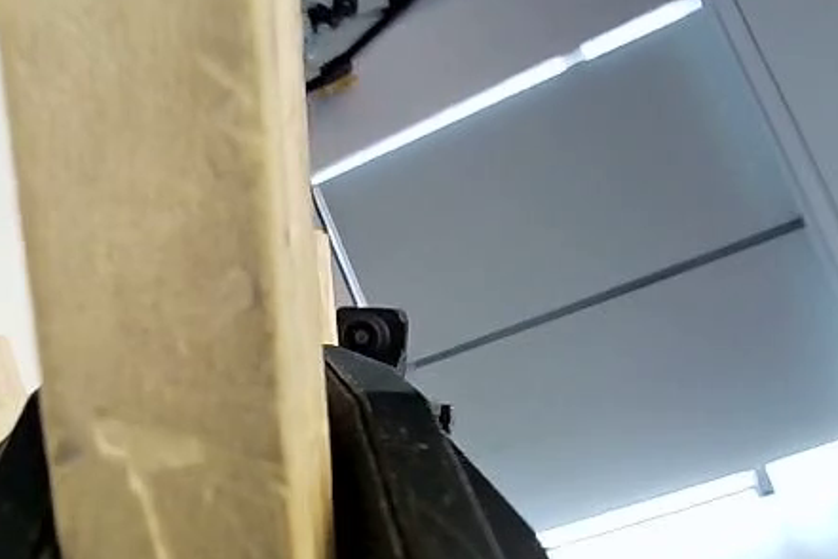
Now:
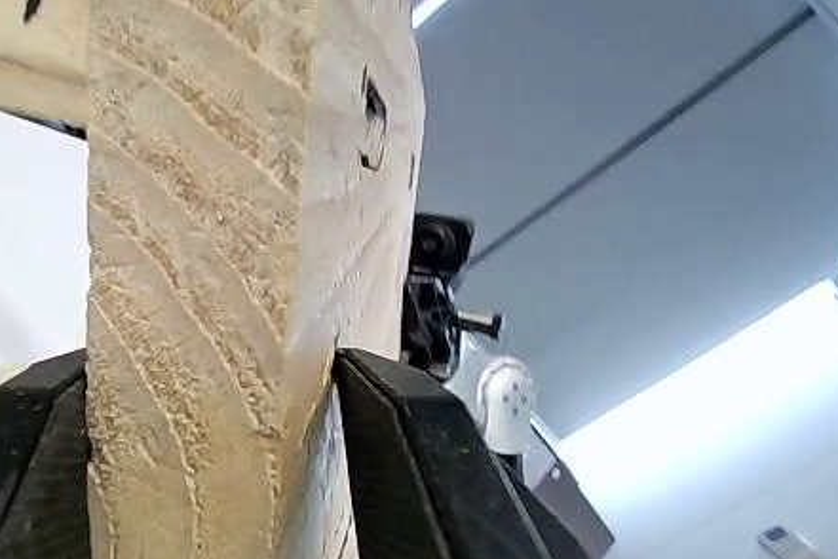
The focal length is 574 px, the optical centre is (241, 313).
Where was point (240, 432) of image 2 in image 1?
moved
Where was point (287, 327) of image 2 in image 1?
moved
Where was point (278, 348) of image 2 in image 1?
moved
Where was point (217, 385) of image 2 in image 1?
moved
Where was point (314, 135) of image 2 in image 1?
moved
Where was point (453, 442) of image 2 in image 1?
on the gripper
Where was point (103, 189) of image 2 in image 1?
moved
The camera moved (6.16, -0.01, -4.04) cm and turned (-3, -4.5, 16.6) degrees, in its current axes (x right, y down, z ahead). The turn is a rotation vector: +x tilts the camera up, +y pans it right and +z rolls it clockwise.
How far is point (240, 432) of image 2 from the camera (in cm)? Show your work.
Match in image 1: it moved, so can't triangulate
Estimated depth ≈ 7.5 cm
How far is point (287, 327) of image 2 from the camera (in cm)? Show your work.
Match in image 1: it moved, so can't triangulate
Estimated depth ≈ 7.3 cm
